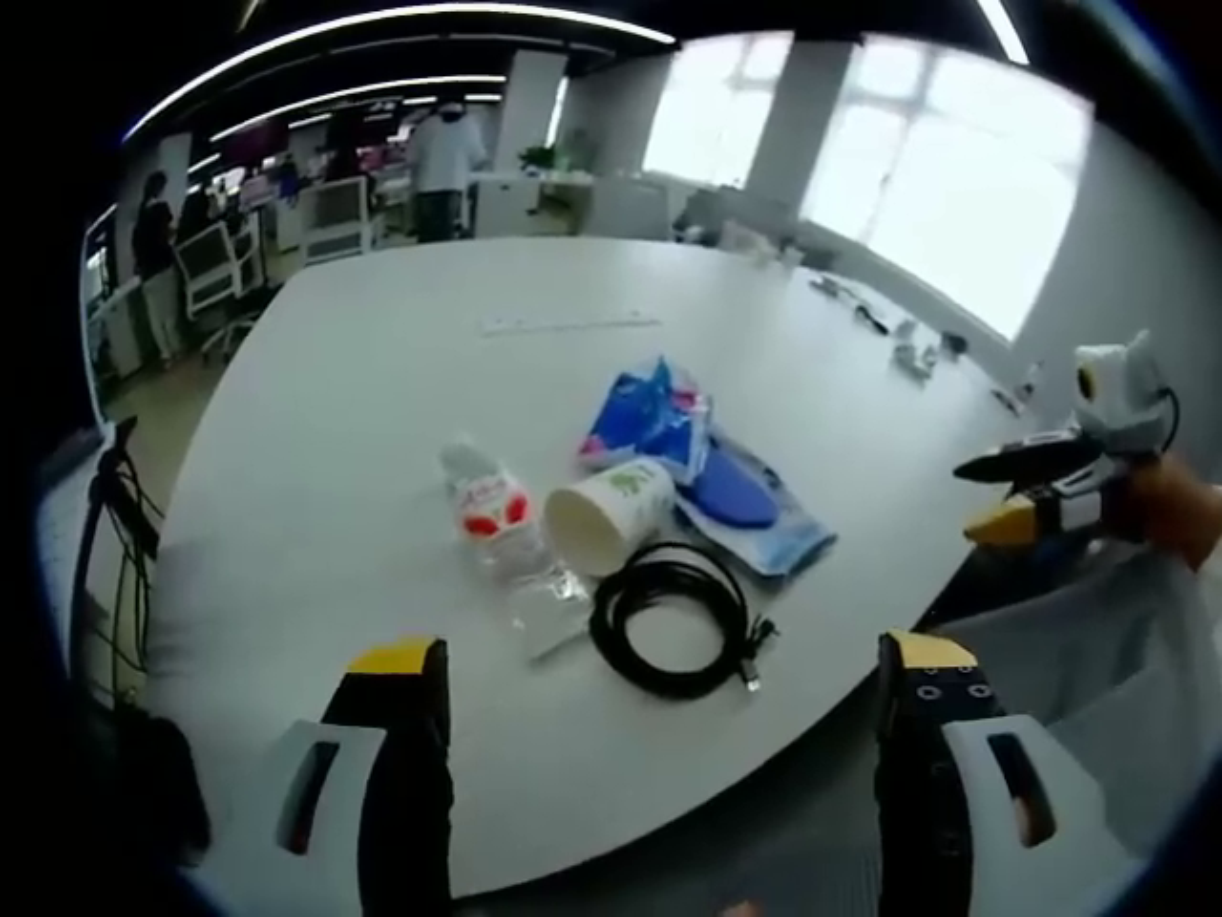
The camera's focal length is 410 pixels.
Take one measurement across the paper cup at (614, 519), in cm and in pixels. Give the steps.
Physical size ~ 6.0 cm
Edges: (596, 474), (629, 555)
Size in the image = sqrt((629 - 596)**2 + (555 - 474)**2) = 87 px
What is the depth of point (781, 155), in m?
2.194
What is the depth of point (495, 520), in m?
0.243
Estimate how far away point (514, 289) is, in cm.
64.3
